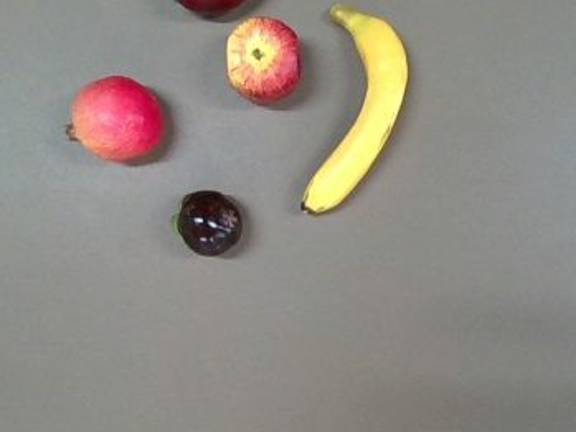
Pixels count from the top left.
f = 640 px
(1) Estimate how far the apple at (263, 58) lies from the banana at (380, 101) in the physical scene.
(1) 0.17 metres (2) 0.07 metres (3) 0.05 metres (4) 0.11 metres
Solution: (4)
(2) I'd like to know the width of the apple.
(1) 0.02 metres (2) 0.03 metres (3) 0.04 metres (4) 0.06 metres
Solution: (4)
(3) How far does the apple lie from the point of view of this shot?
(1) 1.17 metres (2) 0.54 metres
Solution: (2)
